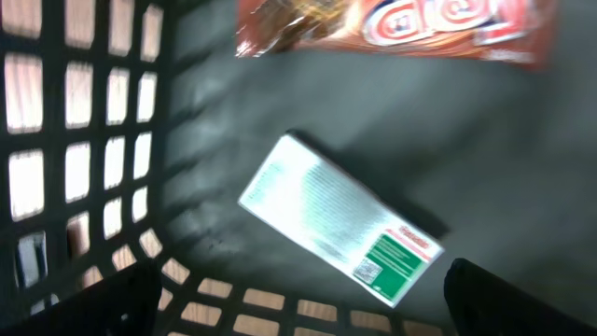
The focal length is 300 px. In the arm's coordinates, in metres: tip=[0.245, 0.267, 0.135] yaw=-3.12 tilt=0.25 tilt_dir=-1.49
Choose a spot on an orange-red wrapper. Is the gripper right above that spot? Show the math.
Orange-red wrapper: at (479, 29)
Spot straight below the gripper: (302, 190)
Offset right in the image ≈ 0.094 m
Offset up in the image ≈ 0.093 m
Image right, in the arm's axes = (cos(yaw), sin(yaw)) = (cos(-3.12), sin(-3.12)) = (-1.000, -0.022)
Image up, in the arm's axes = (-sin(yaw), cos(yaw)) = (0.022, -1.000)
Move = offset right × image right + offset up × image up = 0.094 × (-1.000, -0.022) + 0.093 × (0.022, -1.000) = (-0.092, -0.095) m
Goal = tip + move = (0.245, 0.267) + (-0.092, -0.095) = (0.153, 0.172) m
Length of the move = √((-0.092)² + (-0.095)²) = 0.132 m
Lined up (within 0.02 m)? 0.132 ≥ 0.02, so no
